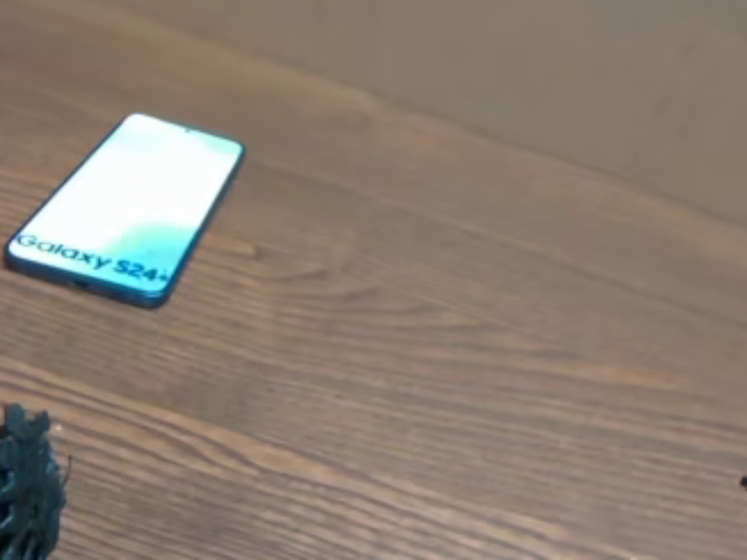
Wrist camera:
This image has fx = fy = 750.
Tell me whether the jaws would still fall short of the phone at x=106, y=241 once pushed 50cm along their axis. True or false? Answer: False.
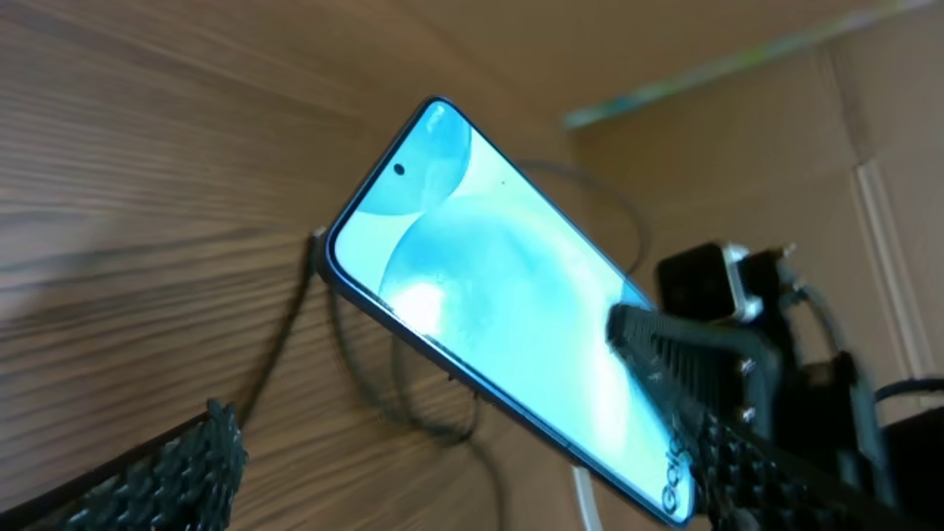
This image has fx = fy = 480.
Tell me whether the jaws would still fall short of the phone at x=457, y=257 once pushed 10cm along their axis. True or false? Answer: False.
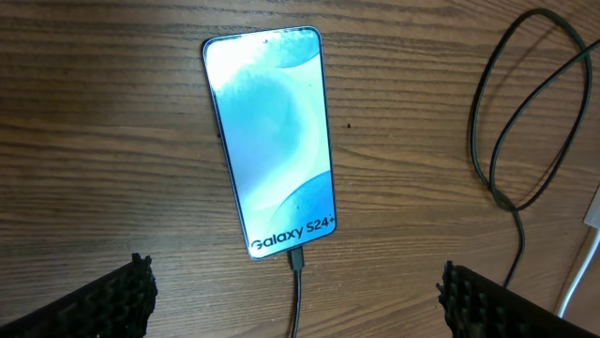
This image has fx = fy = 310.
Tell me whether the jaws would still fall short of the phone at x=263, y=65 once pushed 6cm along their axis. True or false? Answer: True.
